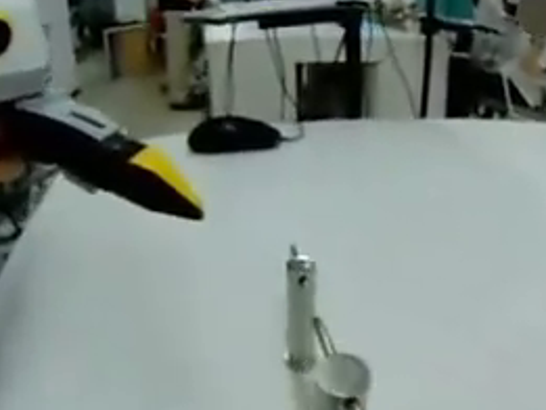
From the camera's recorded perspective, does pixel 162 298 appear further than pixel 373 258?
No

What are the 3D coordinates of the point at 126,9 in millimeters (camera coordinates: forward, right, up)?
(5055, -1818, 2548)

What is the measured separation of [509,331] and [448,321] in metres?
0.04

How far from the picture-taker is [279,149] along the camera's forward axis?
0.52 metres

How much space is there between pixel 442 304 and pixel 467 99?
2.26 meters

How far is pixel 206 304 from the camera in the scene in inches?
10.67

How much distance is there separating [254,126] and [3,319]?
35.6cm

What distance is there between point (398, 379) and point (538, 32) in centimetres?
224.8

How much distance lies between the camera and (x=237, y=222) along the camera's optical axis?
366 mm

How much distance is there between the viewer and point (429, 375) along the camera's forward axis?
0.694 ft

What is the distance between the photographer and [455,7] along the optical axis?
5.444ft

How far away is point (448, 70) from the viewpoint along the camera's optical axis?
7.146ft

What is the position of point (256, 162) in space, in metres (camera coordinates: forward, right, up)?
(0.490, -0.018, 0.048)

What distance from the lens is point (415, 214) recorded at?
373mm

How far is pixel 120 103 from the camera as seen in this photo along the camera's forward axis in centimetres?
406.4

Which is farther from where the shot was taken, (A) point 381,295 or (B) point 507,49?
(B) point 507,49

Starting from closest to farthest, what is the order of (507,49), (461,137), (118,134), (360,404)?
(360,404), (118,134), (461,137), (507,49)

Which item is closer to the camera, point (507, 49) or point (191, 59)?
point (507, 49)

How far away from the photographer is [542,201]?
402mm

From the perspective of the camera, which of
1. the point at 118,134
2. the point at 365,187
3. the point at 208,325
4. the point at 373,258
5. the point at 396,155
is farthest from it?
the point at 396,155

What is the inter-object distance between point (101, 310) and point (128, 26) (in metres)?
5.27

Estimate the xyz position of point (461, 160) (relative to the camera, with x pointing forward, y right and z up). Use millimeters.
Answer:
(495, 223, 59)

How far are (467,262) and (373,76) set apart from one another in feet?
6.19
